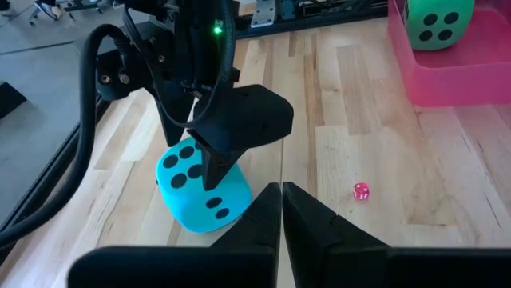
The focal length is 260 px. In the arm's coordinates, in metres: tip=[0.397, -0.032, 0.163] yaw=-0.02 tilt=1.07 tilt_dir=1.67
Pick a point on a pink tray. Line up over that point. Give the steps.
Pink tray: at (458, 76)
Where the gripper would land: below the image
Error right in the image ≈ 0.201 m
Error up in the image ≈ 0.199 m
Image right, in the arm's axes = (cos(yaw), sin(yaw)) = (cos(-0.02), sin(-0.02)) = (1.000, -0.020)
Image up, in the arm's axes = (-sin(yaw), cos(yaw)) = (0.020, 1.000)
Move = error right × image right + error up × image up = 0.201 × (1.000, -0.020) + 0.199 × (0.020, 1.000) = (0.205, 0.195) m
Goal = tip + move = (0.397, -0.032) + (0.205, 0.195) = (0.602, 0.163) m
Length of the move = √(0.205² + 0.195²) = 0.283 m
Already lined up (within 0.02 m)? 0.283 ≥ 0.02, so no
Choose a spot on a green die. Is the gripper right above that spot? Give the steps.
Green die: at (435, 18)
Where the gripper would land: below the image
Error right in the image ≈ 0.228 m
Error up in the image ≈ 0.329 m
Image right, in the arm's axes = (cos(yaw), sin(yaw)) = (cos(-0.02), sin(-0.02)) = (1.000, -0.020)
Image up, in the arm's axes = (-sin(yaw), cos(yaw)) = (0.020, 1.000)
Move = error right × image right + error up × image up = 0.228 × (1.000, -0.020) + 0.329 × (0.020, 1.000) = (0.235, 0.324) m
Goal = tip + move = (0.397, -0.032) + (0.235, 0.324) = (0.632, 0.292) m
Length of the move = √(0.235² + 0.324²) = 0.400 m
Lined up (within 0.02 m)? 0.400 ≥ 0.02, so no
